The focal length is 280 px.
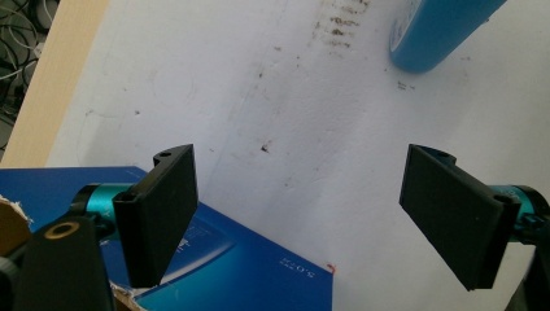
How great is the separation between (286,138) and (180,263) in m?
0.151

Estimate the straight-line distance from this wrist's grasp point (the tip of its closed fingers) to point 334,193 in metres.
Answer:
0.169

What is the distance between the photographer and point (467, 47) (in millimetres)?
250

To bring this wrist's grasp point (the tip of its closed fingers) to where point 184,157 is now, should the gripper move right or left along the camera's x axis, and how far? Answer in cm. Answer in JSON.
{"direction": "left", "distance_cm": 4.2}

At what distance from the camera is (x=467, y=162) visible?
0.817 ft

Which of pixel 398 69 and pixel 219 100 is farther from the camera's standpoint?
pixel 219 100

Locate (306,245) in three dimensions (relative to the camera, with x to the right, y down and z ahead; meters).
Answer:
(0.033, 0.090, 0.276)

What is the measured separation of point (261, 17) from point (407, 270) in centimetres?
28.5

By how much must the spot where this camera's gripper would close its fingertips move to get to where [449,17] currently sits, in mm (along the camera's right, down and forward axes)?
(94, -88, 53)

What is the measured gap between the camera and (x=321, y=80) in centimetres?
27.5

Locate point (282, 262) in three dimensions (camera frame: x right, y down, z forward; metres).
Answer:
(0.008, 0.094, 0.245)

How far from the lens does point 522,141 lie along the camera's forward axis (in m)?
0.241

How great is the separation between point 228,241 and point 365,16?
0.800 feet

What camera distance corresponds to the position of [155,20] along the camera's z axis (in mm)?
312

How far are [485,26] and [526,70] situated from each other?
2.02 inches

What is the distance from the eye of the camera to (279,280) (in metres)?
0.214

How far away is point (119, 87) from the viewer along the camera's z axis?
321mm

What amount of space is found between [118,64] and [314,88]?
22.7cm

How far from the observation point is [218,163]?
0.296 meters

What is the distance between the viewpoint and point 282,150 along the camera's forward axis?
28.2 cm

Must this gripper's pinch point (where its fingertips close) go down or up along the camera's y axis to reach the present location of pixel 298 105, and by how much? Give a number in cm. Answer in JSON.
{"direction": "up", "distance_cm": 5.5}

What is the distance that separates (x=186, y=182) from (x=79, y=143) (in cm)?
30.6

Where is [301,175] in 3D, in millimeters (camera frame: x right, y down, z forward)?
(28, 21, 278)

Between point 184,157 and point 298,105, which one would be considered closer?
point 184,157

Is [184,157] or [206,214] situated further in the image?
[206,214]
